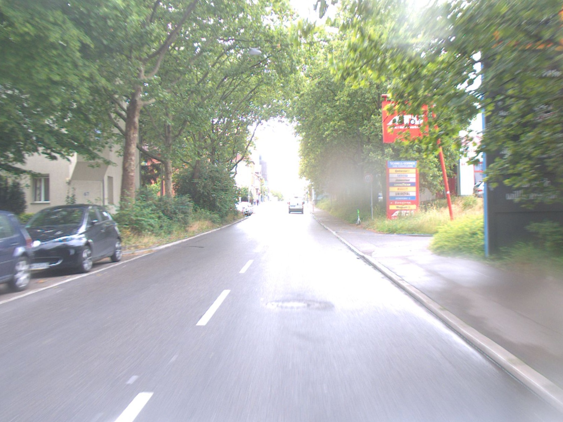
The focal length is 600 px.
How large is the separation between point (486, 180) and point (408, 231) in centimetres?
1574

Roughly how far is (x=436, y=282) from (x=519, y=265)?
2791mm

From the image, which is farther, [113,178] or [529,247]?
[113,178]

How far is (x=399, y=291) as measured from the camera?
35.2ft

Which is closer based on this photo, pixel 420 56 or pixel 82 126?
pixel 420 56

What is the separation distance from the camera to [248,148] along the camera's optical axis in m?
63.1

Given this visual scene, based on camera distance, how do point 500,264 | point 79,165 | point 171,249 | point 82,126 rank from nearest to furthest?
point 500,264, point 171,249, point 82,126, point 79,165

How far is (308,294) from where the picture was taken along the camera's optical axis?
10.4 m

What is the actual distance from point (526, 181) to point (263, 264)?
6.74 metres

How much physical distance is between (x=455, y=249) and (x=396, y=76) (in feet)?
19.6

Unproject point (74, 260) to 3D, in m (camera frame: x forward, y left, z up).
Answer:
(13.39, 4.54, -1.05)

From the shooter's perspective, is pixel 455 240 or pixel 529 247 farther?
pixel 455 240

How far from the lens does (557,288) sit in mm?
9619

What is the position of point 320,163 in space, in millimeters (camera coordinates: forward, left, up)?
(58053, -3797, 4407)

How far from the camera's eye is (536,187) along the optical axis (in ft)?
45.6

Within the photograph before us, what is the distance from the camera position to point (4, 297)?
10.2m

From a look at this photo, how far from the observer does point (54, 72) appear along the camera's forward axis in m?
16.4

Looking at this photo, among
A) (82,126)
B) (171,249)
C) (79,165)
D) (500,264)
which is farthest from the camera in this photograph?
(79,165)

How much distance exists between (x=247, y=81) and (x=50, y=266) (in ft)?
84.0

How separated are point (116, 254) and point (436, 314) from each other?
10206 millimetres

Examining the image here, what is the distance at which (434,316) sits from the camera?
28.1 feet

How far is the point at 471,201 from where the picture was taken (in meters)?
40.4

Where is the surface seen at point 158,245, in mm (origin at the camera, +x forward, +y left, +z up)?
(20804, 4233, -1138)
